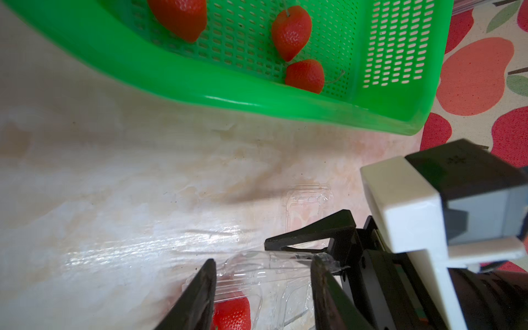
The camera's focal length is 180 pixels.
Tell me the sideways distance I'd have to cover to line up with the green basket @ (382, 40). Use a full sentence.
In the left-right direction, the green basket is displaced from the claw by 17.2 cm right.
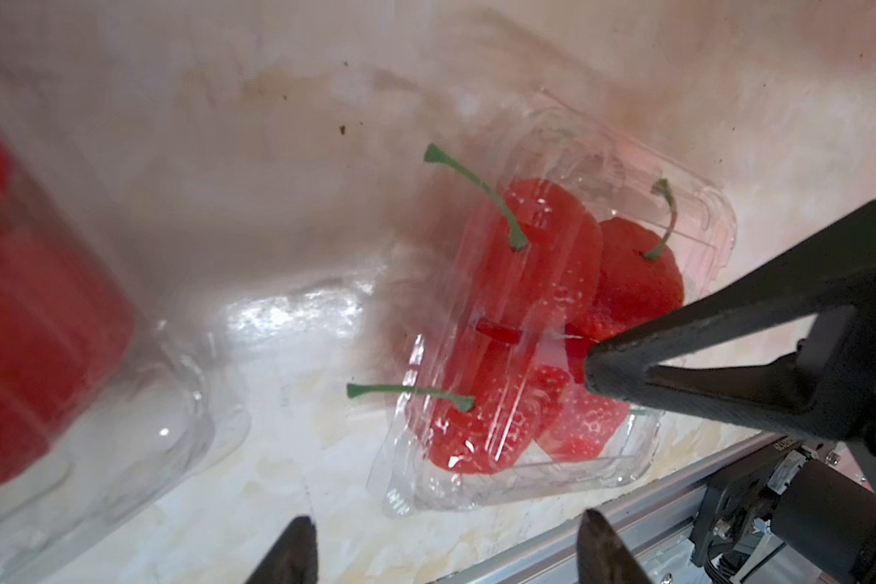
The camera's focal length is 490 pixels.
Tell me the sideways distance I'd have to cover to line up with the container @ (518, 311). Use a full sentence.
In the left-right direction, the container @ (518, 311) is displaced from the claw by 2.1 cm right.
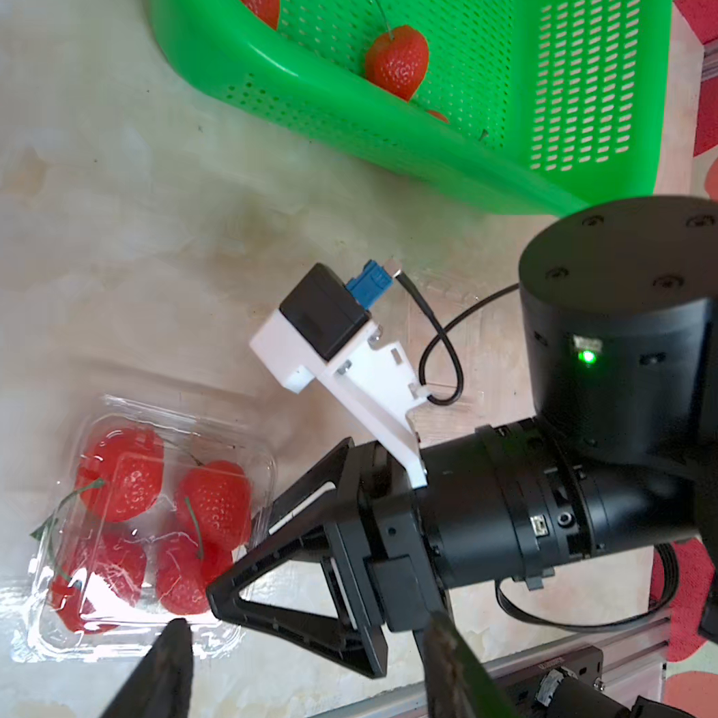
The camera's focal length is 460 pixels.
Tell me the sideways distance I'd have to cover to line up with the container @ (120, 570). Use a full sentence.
In the left-right direction, the container @ (120, 570) is displaced from the claw by 8.1 cm left.
